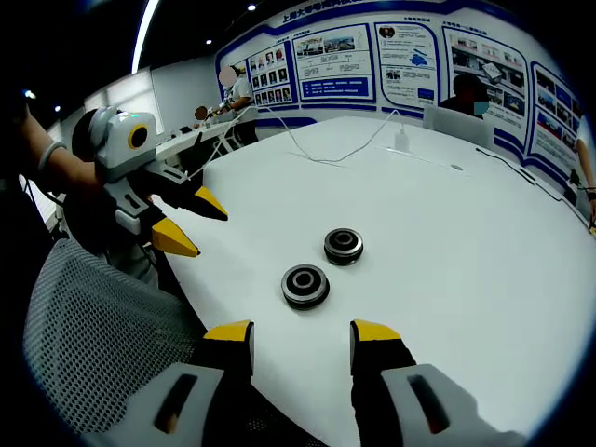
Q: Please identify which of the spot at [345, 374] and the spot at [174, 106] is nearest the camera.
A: The spot at [345, 374].
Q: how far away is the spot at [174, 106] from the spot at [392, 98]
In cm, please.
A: 388.2 centimeters.
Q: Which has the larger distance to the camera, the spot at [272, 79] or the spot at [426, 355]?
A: The spot at [272, 79].
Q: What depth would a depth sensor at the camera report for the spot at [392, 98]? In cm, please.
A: 164.3 centimeters.
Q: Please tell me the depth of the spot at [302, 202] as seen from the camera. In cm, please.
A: 31.8 centimeters.
